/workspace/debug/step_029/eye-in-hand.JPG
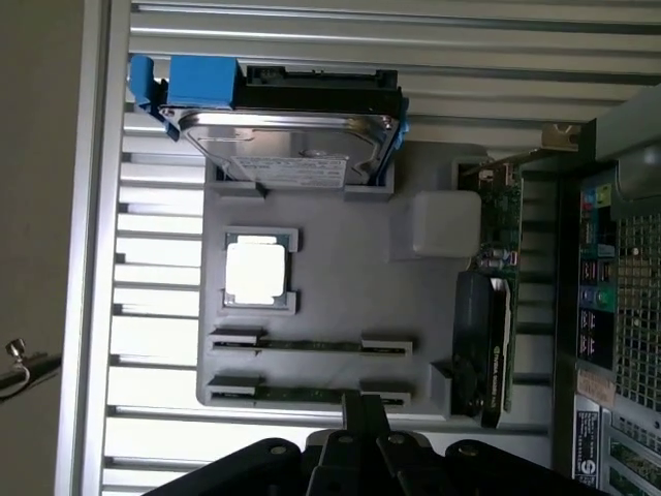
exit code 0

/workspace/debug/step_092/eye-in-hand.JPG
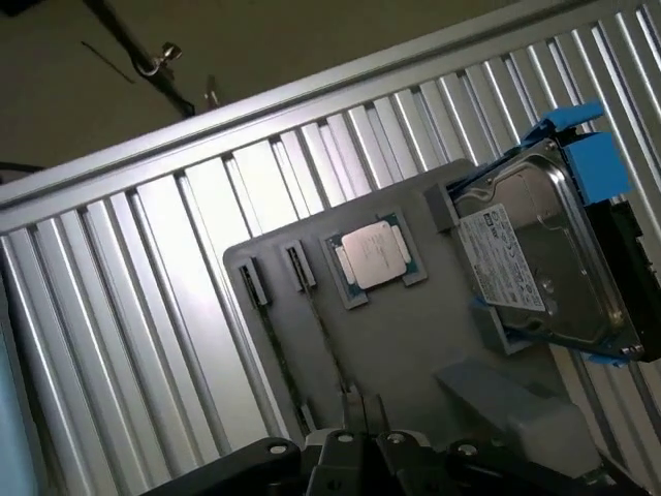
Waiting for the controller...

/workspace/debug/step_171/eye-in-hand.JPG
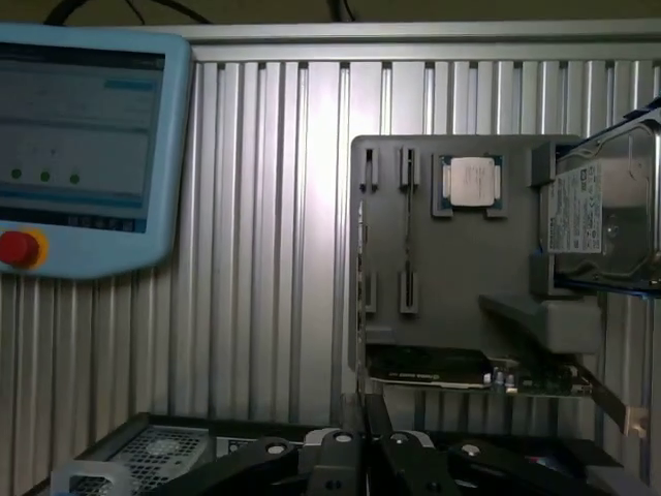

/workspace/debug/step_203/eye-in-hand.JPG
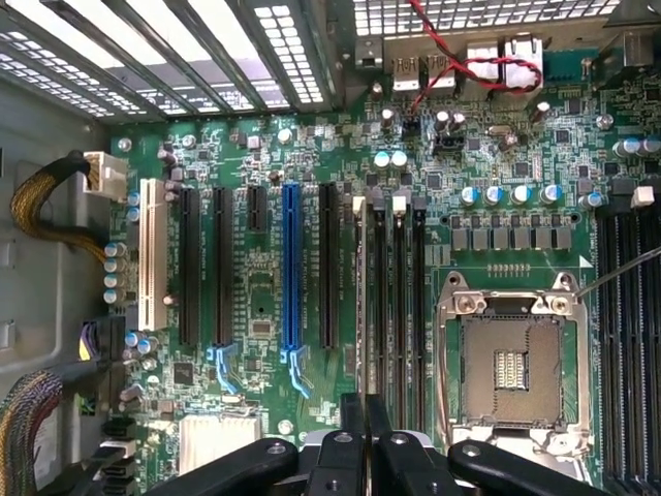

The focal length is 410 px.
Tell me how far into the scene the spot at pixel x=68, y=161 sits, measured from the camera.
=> From the viewpoint of this photo, the spot at pixel x=68, y=161 is 192 millimeters away.
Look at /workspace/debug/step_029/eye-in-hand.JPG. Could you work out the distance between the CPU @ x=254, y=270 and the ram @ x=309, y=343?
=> Straight-line distance, the CPU @ x=254, y=270 to the ram @ x=309, y=343: 69 millimeters.
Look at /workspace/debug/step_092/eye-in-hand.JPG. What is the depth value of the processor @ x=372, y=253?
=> Measured from the camera, the processor @ x=372, y=253 is 296 millimeters away.
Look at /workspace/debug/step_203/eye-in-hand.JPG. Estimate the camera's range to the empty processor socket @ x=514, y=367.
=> Judging by eye, the empty processor socket @ x=514, y=367 is 213 millimeters from the camera.
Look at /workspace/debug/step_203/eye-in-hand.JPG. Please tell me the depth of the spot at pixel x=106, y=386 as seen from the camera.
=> The distance from the camera to the spot at pixel x=106, y=386 is 224 millimeters.
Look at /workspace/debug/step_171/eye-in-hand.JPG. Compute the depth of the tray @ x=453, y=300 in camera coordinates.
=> Relative to the camera, the tray @ x=453, y=300 sits at a depth of 367 millimeters.
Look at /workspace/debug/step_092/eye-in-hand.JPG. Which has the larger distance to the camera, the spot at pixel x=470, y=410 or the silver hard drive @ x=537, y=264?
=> Comparing how far the spot at pixel x=470, y=410 and the silver hard drive @ x=537, y=264 are from the camera, the farther is the spot at pixel x=470, y=410.
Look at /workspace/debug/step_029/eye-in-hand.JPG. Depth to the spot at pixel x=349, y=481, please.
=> The picture puts the spot at pixel x=349, y=481 at a depth of 86 millimeters.
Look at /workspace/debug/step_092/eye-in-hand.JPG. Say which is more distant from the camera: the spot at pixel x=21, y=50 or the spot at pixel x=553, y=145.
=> For the spot at pixel x=21, y=50 versus the spot at pixel x=553, y=145, the deeper object is the spot at pixel x=21, y=50.
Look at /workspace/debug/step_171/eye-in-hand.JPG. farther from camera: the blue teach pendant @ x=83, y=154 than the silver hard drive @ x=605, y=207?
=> yes
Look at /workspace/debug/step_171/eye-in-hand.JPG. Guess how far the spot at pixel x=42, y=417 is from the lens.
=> Looking through the camera, the spot at pixel x=42, y=417 is about 397 millimeters away.
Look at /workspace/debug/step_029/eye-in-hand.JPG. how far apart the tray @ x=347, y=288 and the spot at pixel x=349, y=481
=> Measured in 3D, the distance from the tray @ x=347, y=288 to the spot at pixel x=349, y=481 is 225 millimeters.
